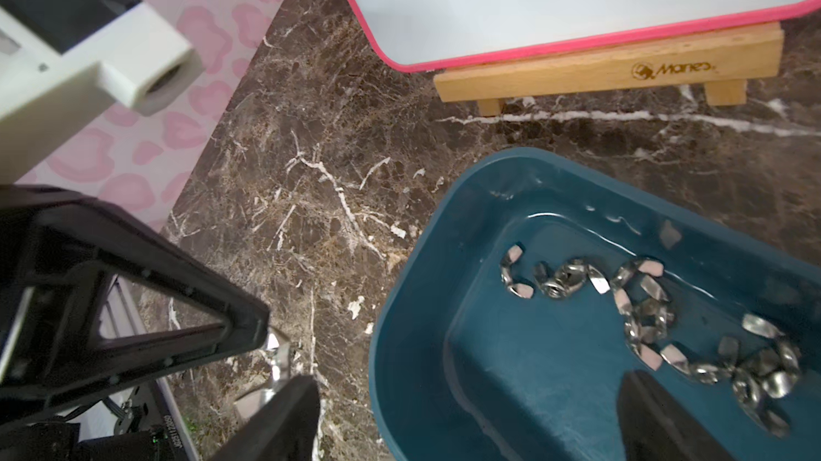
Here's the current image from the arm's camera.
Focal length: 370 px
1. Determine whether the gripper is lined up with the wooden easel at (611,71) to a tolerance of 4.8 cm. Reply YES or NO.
NO
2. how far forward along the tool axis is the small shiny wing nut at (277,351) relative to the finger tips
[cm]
It's 18 cm.
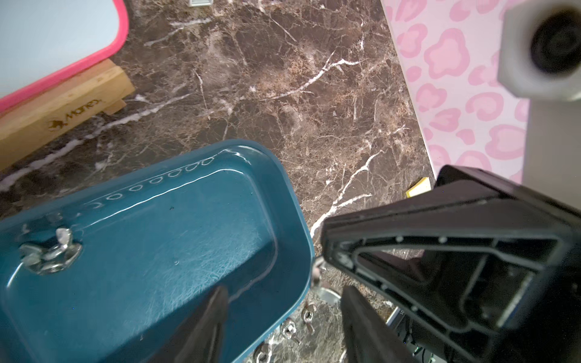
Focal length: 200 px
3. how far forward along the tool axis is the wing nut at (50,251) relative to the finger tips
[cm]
It's 6 cm.
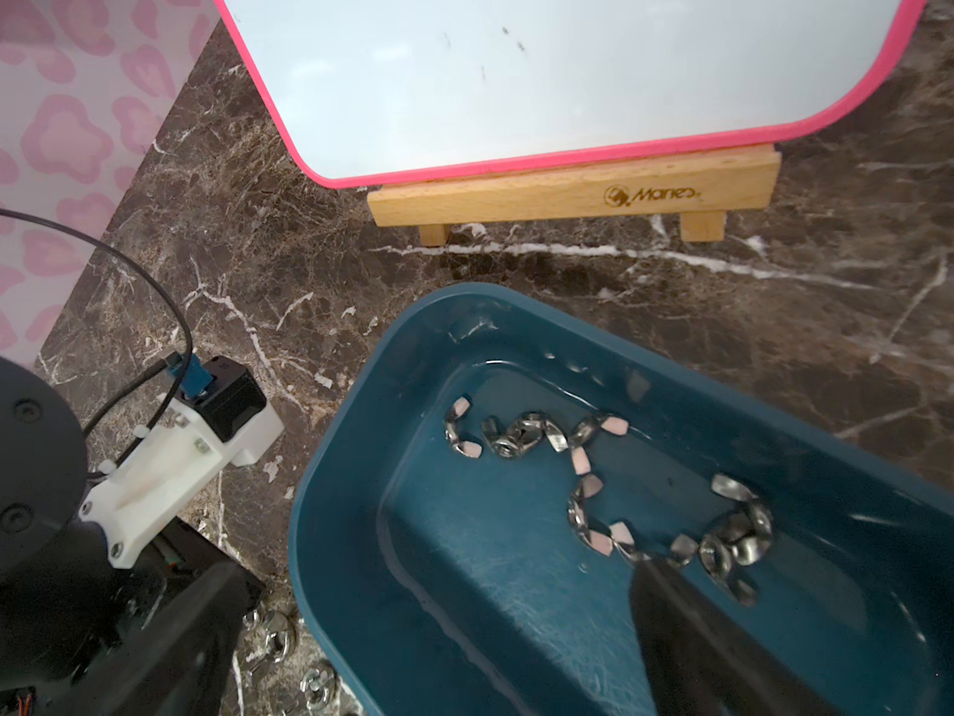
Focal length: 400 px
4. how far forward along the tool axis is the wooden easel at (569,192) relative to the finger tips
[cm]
It's 14 cm.
